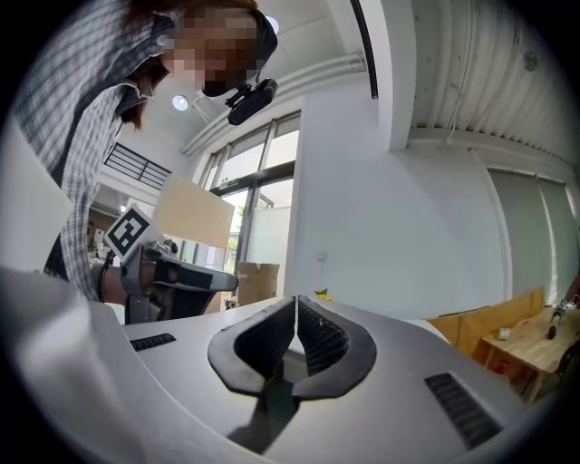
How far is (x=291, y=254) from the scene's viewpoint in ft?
4.693

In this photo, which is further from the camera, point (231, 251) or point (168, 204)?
point (231, 251)

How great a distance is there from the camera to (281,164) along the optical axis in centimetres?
219.0

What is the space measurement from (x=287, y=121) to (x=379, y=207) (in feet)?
10.407

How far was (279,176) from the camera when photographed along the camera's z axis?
2188mm

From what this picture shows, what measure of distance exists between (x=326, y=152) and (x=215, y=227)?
1750 millimetres

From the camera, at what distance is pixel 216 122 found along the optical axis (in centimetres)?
326.0

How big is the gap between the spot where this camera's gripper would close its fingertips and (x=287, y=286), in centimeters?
136.1

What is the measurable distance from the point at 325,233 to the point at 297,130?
256.6 cm

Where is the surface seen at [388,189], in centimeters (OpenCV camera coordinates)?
(91.2, -40.2, 116.2)

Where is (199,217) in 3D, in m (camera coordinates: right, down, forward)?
(-1.168, -0.170, 1.478)

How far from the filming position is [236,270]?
2041 millimetres

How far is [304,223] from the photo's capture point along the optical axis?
1.463 m

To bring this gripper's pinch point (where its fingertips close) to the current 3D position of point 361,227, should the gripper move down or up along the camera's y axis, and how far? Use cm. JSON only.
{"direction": "up", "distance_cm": 8.1}

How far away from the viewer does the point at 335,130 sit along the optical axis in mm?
1608

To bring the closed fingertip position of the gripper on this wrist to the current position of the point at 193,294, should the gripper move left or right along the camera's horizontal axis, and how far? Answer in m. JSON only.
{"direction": "left", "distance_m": 0.146}

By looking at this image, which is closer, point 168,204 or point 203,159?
point 168,204

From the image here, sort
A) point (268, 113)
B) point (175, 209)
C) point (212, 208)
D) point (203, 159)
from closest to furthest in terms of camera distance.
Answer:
1. point (175, 209)
2. point (212, 208)
3. point (268, 113)
4. point (203, 159)

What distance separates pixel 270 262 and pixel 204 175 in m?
4.080

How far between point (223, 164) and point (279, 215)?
2949 mm

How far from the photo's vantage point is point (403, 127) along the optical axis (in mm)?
916

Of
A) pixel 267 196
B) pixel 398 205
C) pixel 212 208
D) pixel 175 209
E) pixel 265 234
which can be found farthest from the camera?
pixel 267 196

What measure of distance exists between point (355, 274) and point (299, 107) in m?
3.752

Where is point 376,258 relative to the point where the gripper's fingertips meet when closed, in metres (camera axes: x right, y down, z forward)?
(0.713, 0.189, 0.968)

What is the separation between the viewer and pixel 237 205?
2713mm

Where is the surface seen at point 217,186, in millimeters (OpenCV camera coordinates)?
(-1995, -1157, 3178)

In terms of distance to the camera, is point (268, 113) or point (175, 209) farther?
point (268, 113)
